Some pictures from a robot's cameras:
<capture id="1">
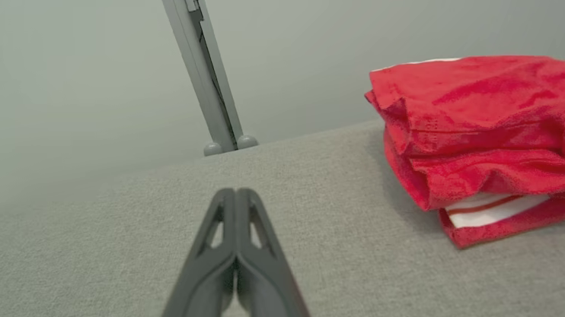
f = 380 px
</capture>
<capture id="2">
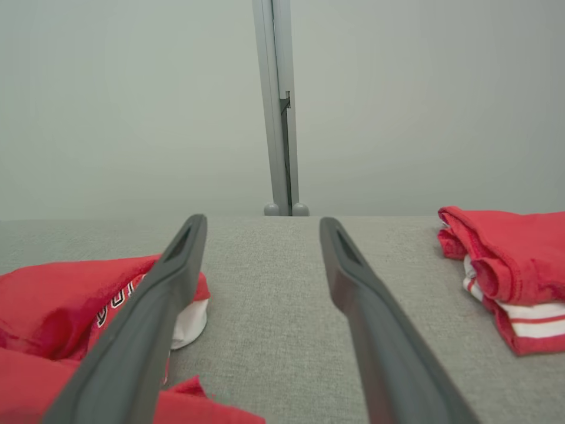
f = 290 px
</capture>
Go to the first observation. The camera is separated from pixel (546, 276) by 8.7 in.
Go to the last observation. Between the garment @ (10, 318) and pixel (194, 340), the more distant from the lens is pixel (194, 340).
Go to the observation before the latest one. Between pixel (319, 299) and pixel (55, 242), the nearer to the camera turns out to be pixel (319, 299).
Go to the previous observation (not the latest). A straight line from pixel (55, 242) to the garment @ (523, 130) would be 15.6 in long.
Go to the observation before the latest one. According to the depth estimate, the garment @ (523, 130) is 9.6 in from the camera.
